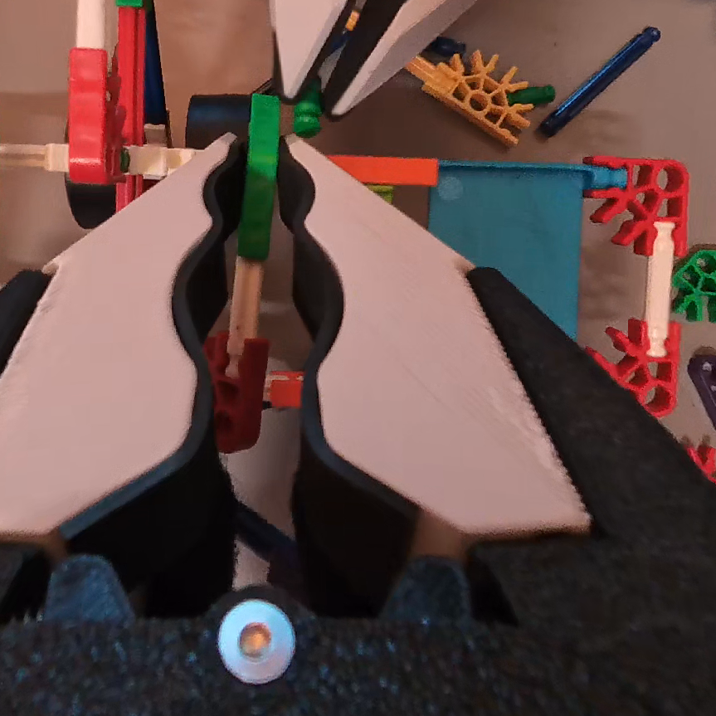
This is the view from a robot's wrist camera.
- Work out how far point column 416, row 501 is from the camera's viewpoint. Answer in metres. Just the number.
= 0.071
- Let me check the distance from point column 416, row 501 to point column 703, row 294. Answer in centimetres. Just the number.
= 19.9
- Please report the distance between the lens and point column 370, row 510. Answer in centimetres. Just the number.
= 7.4
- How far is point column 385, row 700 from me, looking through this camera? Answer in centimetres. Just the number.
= 5.5
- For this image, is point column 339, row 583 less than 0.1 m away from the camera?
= no
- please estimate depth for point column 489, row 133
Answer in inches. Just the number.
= 9.0
